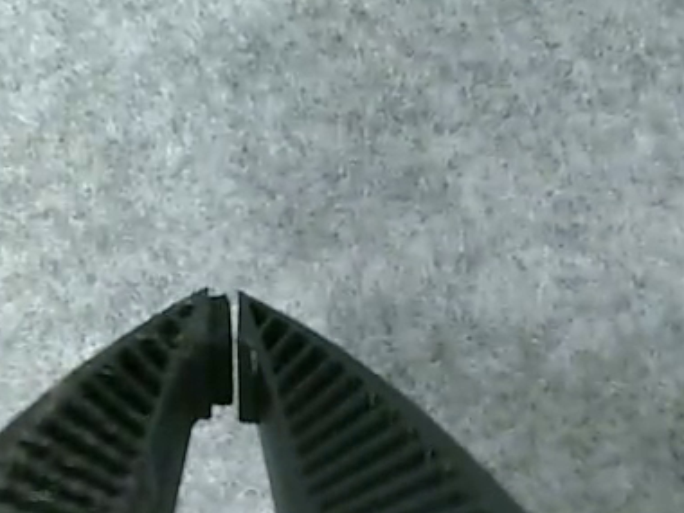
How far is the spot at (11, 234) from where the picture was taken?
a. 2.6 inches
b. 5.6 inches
b. 5.6 inches

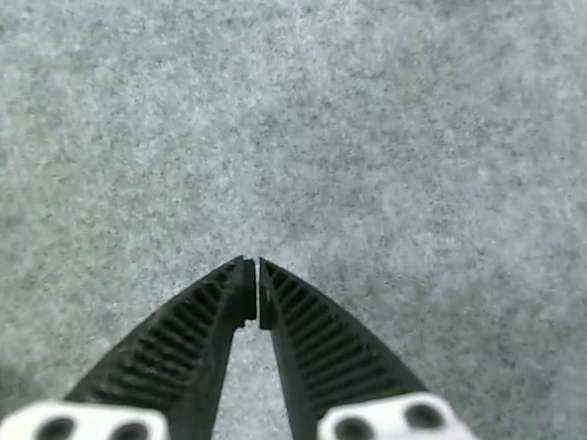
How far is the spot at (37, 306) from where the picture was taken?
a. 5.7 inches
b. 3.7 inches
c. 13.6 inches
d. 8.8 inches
a. 5.7 inches

